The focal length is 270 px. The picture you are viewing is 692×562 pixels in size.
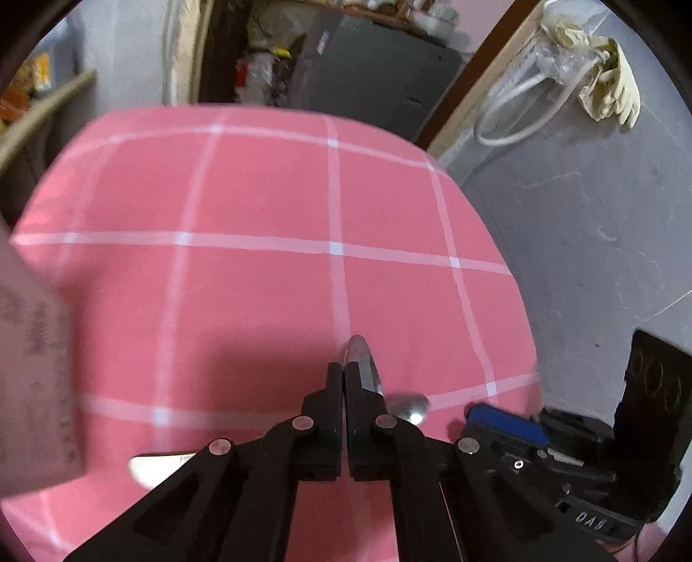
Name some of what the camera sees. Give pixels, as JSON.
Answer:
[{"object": "metal spoon", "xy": [363, 361]}]

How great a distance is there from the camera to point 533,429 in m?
0.13

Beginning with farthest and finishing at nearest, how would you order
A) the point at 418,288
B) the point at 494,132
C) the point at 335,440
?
the point at 494,132, the point at 418,288, the point at 335,440

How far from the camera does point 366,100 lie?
79.3cm

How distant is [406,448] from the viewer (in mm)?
66

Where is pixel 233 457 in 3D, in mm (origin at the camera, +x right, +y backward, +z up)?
(-32, -64, -46)

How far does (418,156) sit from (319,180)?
0.406 feet

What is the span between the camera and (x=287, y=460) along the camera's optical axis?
0.204ft

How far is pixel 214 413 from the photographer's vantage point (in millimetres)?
115

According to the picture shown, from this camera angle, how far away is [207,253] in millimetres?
146

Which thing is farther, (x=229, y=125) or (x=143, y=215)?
(x=229, y=125)

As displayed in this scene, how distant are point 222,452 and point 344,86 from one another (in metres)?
1.05

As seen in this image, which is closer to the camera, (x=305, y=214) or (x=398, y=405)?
(x=398, y=405)

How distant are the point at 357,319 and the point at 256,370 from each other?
0.07 metres

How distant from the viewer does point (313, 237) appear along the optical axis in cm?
17.3

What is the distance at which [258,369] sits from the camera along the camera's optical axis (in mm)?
133

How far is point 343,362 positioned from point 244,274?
0.08m

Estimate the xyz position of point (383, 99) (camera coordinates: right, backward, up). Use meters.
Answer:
(0.160, -0.795, 0.767)
